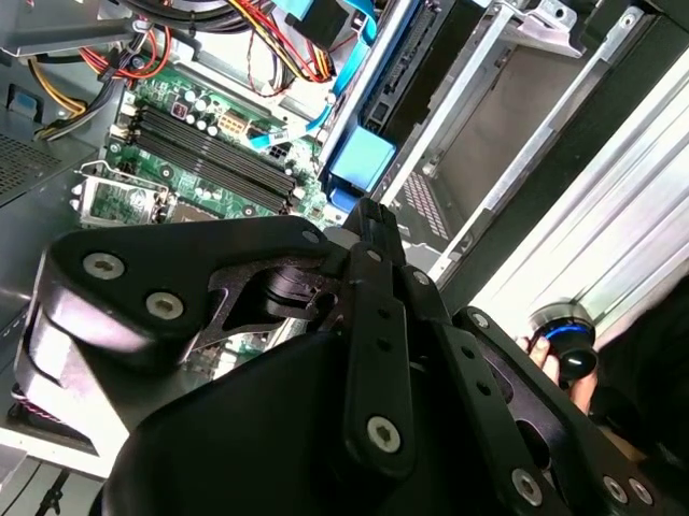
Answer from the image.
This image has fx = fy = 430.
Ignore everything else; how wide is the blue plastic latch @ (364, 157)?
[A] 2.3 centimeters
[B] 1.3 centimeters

[A] 2.3 centimeters

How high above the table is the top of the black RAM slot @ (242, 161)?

1.9 centimeters

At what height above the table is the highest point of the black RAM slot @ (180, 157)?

1.8 centimeters

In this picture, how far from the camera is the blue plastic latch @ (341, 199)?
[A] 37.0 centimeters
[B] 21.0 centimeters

[B] 21.0 centimeters

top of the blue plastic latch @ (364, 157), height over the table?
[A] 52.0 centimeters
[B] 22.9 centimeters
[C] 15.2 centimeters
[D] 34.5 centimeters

[C] 15.2 centimeters

